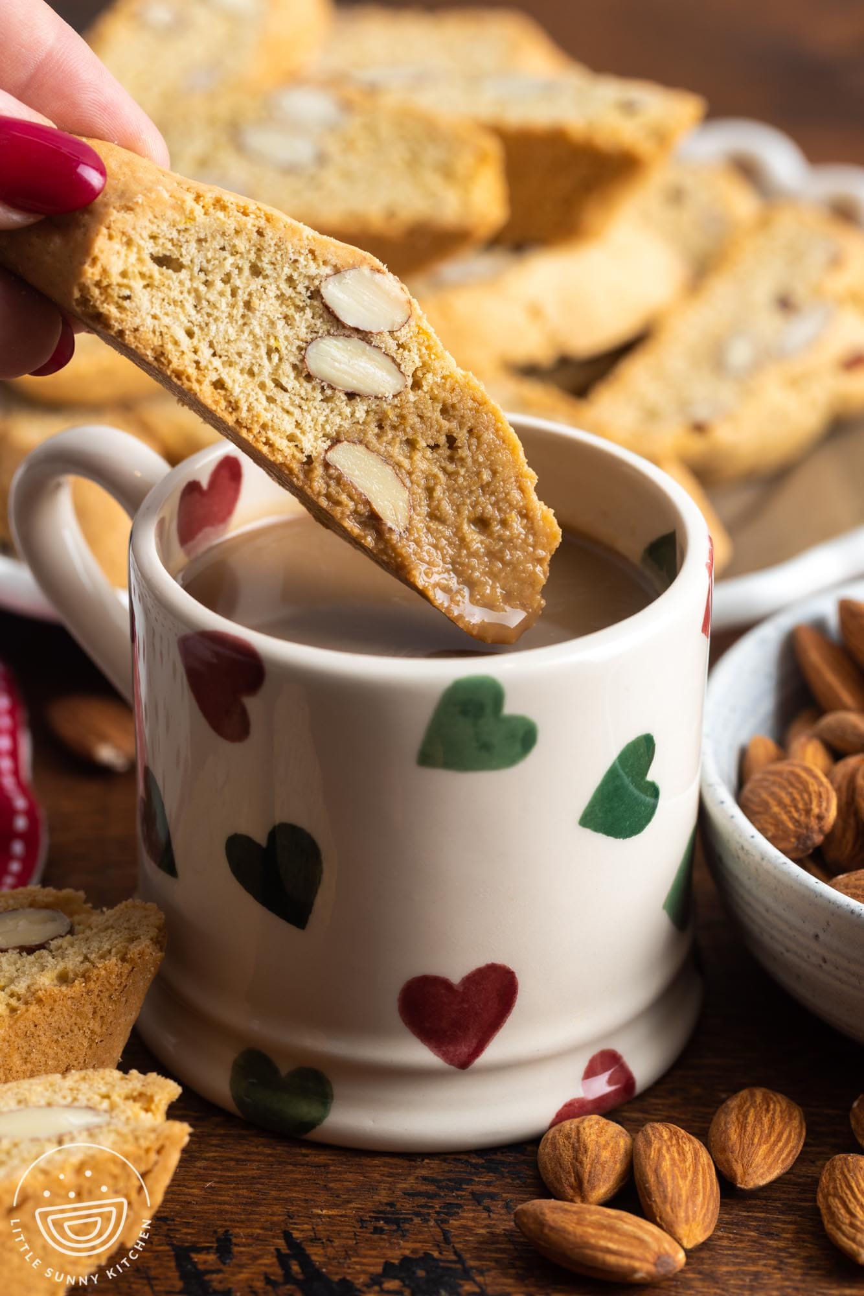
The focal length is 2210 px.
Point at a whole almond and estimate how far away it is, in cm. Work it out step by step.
Pixel: (600, 1241)
Endpoints: (514, 1217), (684, 1263)
Apparent size = √((684 - 514)² + (1263 - 1217)²) = 176 px
Real size ≈ 2.2 cm
Distance from the camera = focal length × real size / apparent size = 2210 × 2.2 / 176 = 27.6 cm
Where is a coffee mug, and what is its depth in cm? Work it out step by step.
Pixel: (400, 816)
Endpoints: (84, 428), (628, 1096)
Apparent size = √((628 - 84)² + (1096 - 428)²) = 861 px
Real size ≈ 11.1 cm
Distance from the camera = focal length × real size / apparent size = 2210 × 11.1 / 861 = 28.5 cm
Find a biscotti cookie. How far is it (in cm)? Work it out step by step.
Pixel: (562, 138)
Endpoints: (386, 89), (666, 157)
Apparent size = √((666 - 386)² + (157 - 89)²) = 288 px
Real size ≈ 6.6 cm
Distance from the camera = focal length × real size / apparent size = 2210 × 6.6 / 288 = 50.6 cm
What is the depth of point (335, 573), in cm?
31.4
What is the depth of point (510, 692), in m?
0.268
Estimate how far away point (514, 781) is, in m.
0.273
